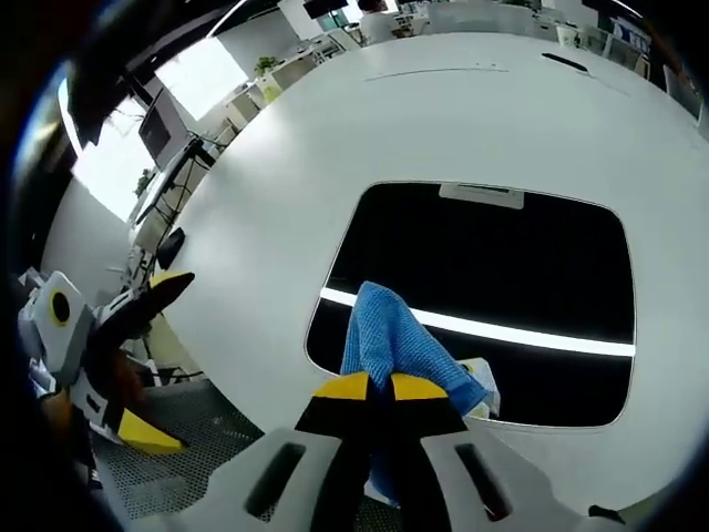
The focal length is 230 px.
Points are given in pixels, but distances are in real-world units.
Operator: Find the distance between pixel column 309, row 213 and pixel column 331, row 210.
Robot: 27 millimeters
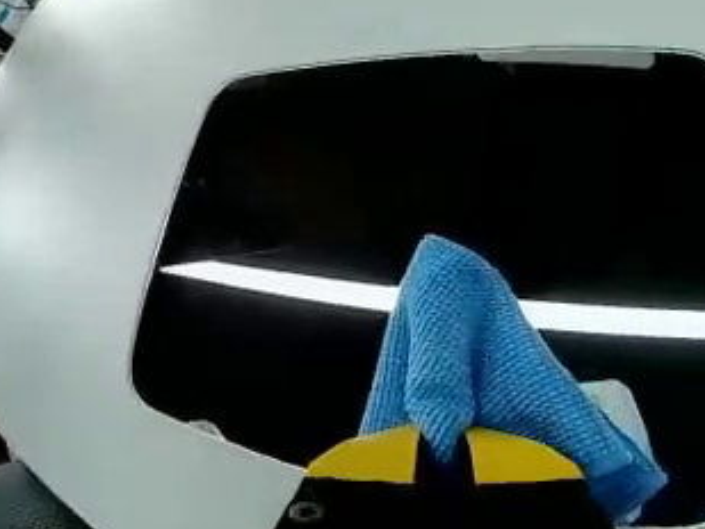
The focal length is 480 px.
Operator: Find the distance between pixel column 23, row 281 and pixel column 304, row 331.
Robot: 235 millimeters
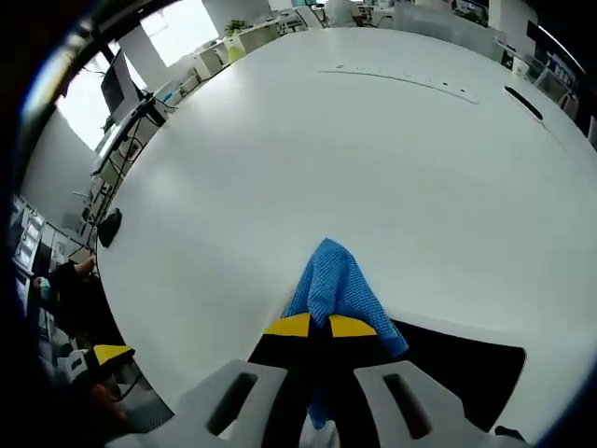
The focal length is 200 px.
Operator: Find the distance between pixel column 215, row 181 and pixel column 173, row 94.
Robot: 4650 millimeters
